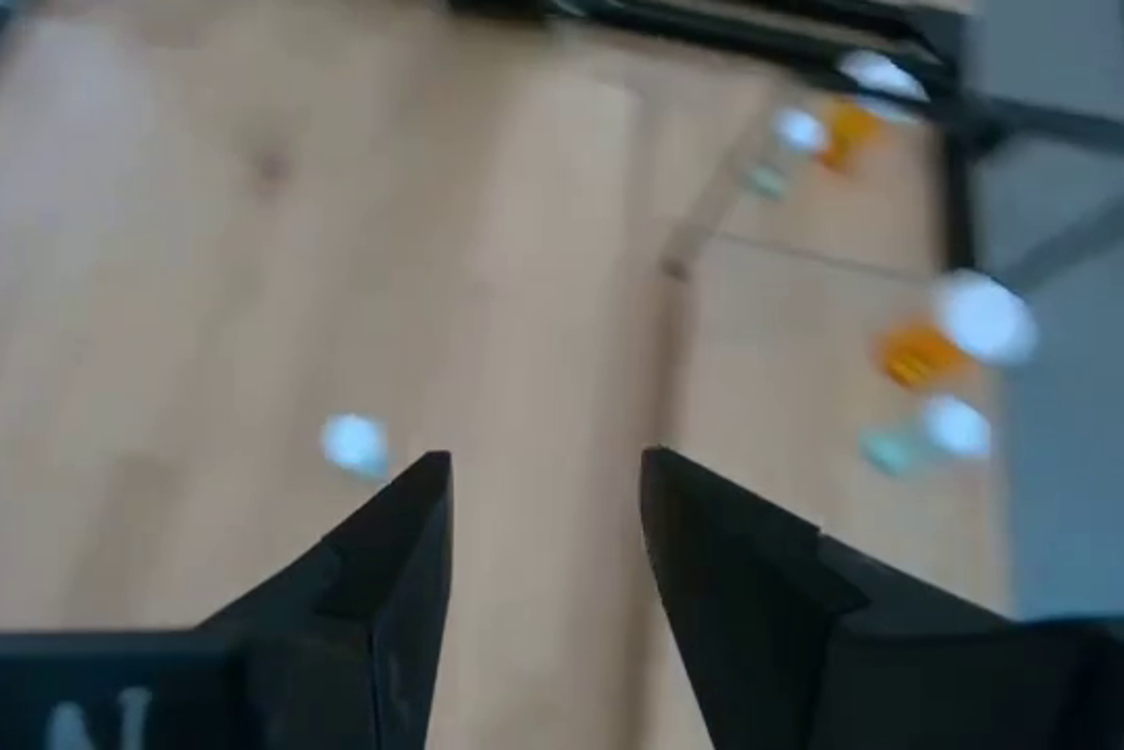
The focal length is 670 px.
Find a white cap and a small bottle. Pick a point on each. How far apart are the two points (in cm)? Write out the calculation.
White cap: pixel (983, 315), depth: about 35.7 cm
Small bottle: pixel (798, 132), depth: about 45.1 cm
Difference across the image: about 14.3 cm
Depth difference = 45.1 - 35.7 = 9.4 cm
Straight-line distance = sqrt(difference across the image^2 + depth difference^2) = sqrt(14.3^2 + 9.4^2) = 17.1 cm
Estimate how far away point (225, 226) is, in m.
0.46
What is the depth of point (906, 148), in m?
0.53
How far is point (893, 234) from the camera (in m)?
0.50
